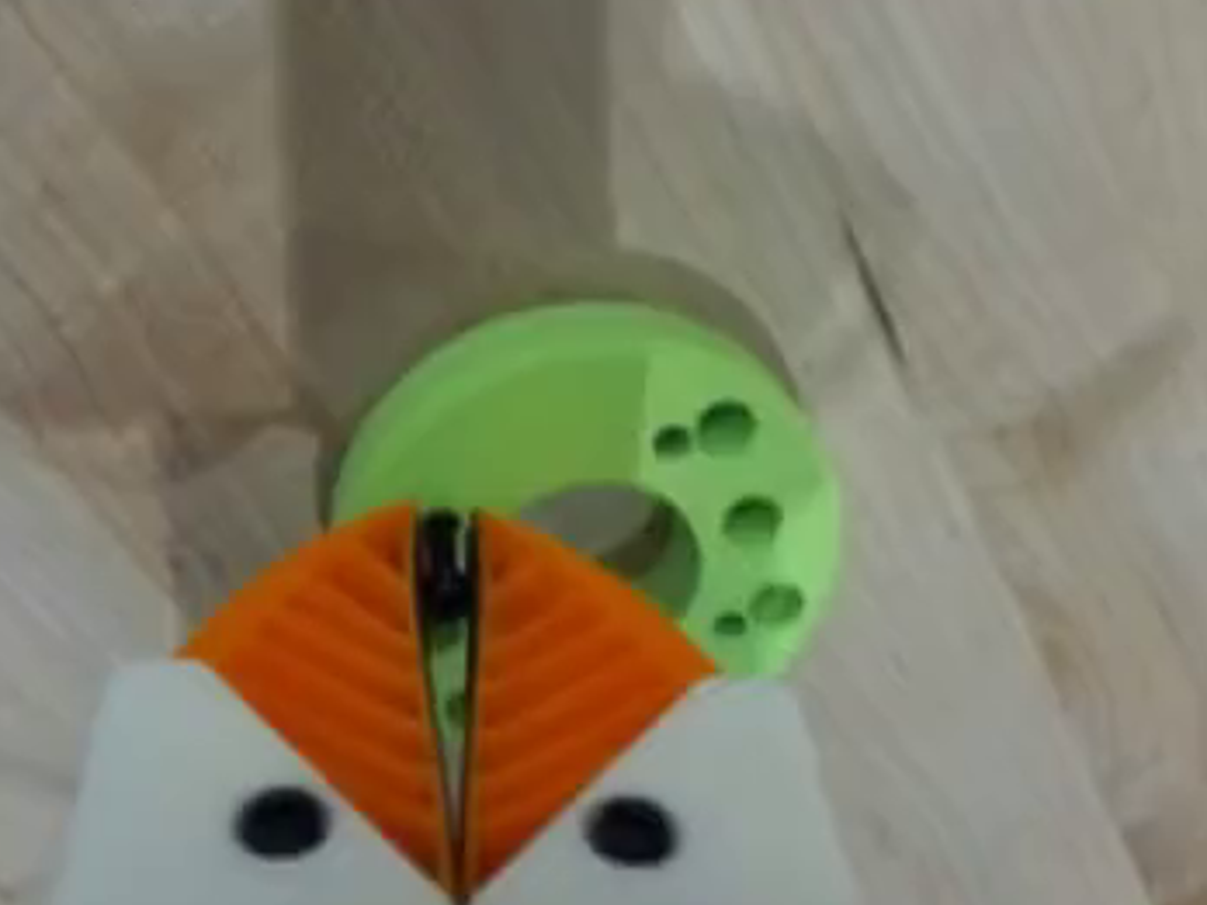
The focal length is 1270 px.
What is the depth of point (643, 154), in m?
0.202
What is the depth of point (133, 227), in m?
0.201
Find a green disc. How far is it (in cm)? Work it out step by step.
Position in the image: (591, 469)
Opposite edges: (399, 378), (838, 542)
Span in the image = √((838 - 399)² + (542 - 378)²) = 469 px
Actual span ≈ 8.0 cm
Depth = focal length × actual span / span in the image = 1270 × 8.0 / 469 = 21.7 cm
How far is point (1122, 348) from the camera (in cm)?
22.7
